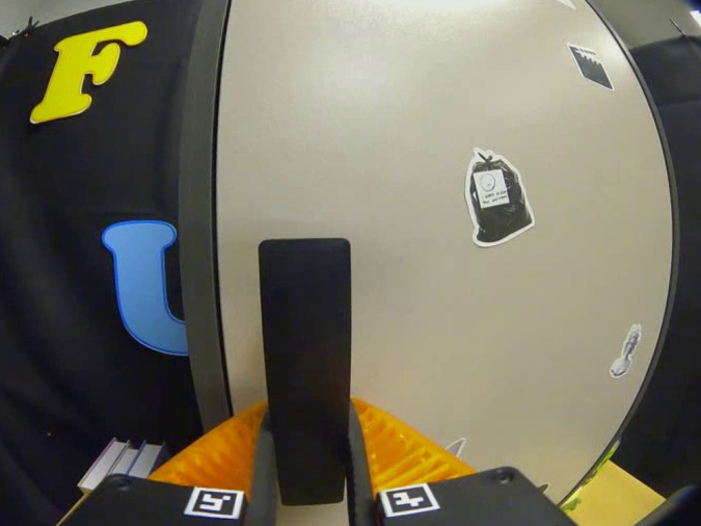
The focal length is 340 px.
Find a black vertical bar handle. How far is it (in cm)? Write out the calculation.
Pixel: (301, 264)
Endpoints: (266, 372), (349, 370)
Apparent size = √((349 - 266)² + (372 - 370)²) = 83 px
Actual size ≈ 2.8 cm
Distance from the camera = focal length · actual size / apparent size = 340 · 2.8 / 83 = 11.5 cm
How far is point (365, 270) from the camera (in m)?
0.148
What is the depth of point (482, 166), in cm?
15.0
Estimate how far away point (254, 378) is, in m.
0.148
